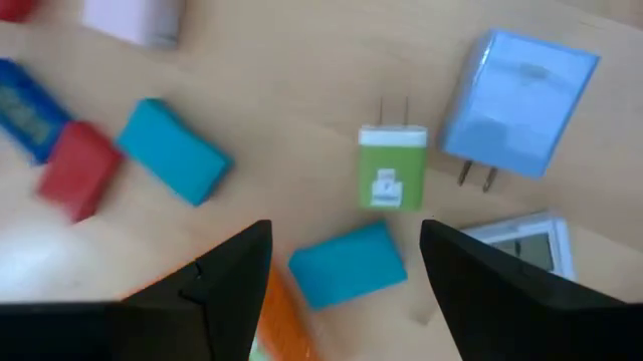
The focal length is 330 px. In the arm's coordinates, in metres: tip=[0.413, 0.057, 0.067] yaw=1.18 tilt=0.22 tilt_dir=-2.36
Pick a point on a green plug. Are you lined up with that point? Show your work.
Green plug: at (391, 164)
Where the gripper would land: (363, 188)
Error right in the image: about 0.012 m
Error up in the image: about 0.013 m
Image right, in the arm's axes = (cos(yaw), sin(yaw)) = (cos(1.18), sin(1.18)) = (0.381, 0.925)
Image up, in the arm's axes = (-sin(yaw), cos(yaw)) = (-0.925, 0.381)
Move = error right * image right + error up * image up = 0.012 * (0.381, 0.925) + 0.013 * (-0.925, 0.381) = (-0.007, 0.016) m
Target = tip + move = (0.413, 0.057) + (-0.007, 0.016) = (0.406, 0.073) m
Length of the move = sqrt((-0.007)^2 + 0.016^2) = 0.017 m
Lined up (within 0.02 m)? 0.017 < 0.02, so yes
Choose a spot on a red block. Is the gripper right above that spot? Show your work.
Red block: at (76, 171)
Where the gripper would land: (363, 188)
Error right in the image: about -0.184 m
Error up in the image: about -0.005 m, after correcting for the viewing angle (in raw pixels, the point is above the landing spot)
Image right, in the arm's axes = (cos(yaw), sin(yaw)) = (cos(1.18), sin(1.18)) = (0.381, 0.925)
Image up, in the arm's axes = (-sin(yaw), cos(yaw)) = (-0.925, 0.381)
Move = error right * image right + error up * image up = -0.184 * (0.381, 0.925) + (-0.005) * (-0.925, 0.381) = (-0.065, -0.172) m
Target = tip + move = (0.413, 0.057) + (-0.065, -0.172) = (0.348, -0.115) m
Length of the move = sqrt((-0.065)^2 + (-0.172)^2) = 0.184 m
Lined up (within 0.02 m)? 0.184 >= 0.02, so no
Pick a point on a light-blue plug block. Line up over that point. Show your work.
Light-blue plug block: at (517, 100)
Where the gripper would land: (363, 188)
Error right in the image: about 0.064 m
Error up in the image: about 0.042 m
Image right, in the arm's axes = (cos(yaw), sin(yaw)) = (cos(1.18), sin(1.18)) = (0.381, 0.925)
Image up, in the arm's axes = (-sin(yaw), cos(yaw)) = (-0.925, 0.381)
Move = error right * image right + error up * image up = 0.064 * (0.381, 0.925) + 0.042 * (-0.925, 0.381) = (-0.014, 0.075) m
Target = tip + move = (0.413, 0.057) + (-0.014, 0.075) = (0.399, 0.132) m
Length of the move = sqrt((-0.014)^2 + 0.075^2) = 0.076 m
Lined up before the move (within 0.02 m)? 0.076 >= 0.02, so no
